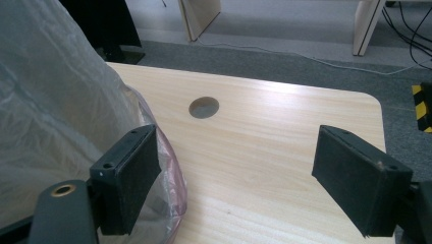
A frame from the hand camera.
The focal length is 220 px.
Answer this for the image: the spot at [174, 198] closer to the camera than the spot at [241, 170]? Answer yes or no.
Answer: yes
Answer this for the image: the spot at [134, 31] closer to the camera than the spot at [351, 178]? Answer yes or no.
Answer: no
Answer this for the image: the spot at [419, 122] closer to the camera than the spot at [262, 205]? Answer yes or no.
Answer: no
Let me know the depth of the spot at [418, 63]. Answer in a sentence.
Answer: From where the picture was taken, the spot at [418, 63] is about 1268 mm away.
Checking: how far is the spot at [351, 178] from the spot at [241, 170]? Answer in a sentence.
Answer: A straight line from the spot at [351, 178] to the spot at [241, 170] would be 207 mm long.
